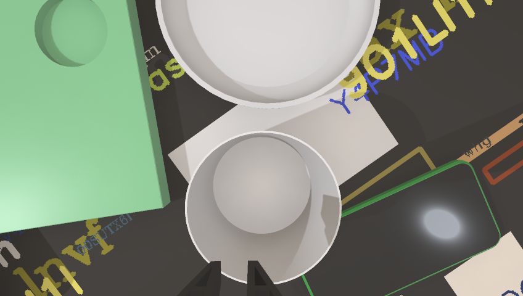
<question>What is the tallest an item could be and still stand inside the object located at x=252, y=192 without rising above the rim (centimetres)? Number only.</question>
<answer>6.9</answer>
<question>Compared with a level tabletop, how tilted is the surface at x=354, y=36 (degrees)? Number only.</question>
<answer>35</answer>
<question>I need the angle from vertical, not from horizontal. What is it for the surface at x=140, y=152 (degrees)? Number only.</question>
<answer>90</answer>
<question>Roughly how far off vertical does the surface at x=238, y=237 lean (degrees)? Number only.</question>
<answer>3</answer>
